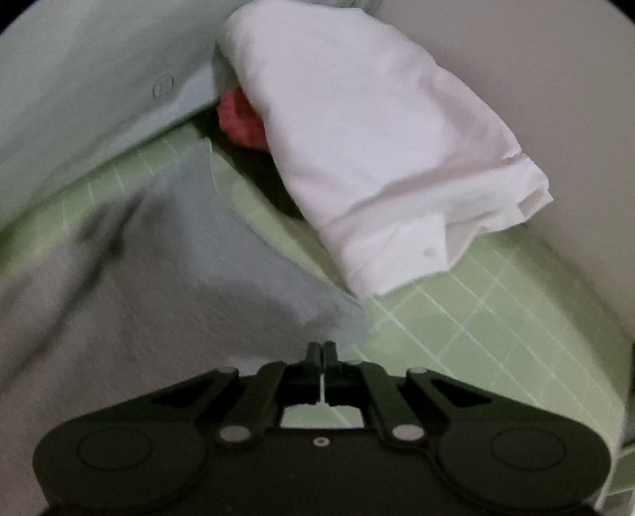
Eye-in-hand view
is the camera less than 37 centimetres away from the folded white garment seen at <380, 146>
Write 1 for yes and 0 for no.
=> 1
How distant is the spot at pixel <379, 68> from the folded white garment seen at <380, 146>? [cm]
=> 10.9 centimetres.
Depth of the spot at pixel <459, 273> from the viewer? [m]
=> 0.236 metres.
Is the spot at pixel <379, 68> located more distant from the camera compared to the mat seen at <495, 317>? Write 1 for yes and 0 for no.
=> 1
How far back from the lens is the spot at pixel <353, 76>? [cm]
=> 23.0 centimetres.
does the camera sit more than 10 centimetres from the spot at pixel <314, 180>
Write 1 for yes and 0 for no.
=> 1
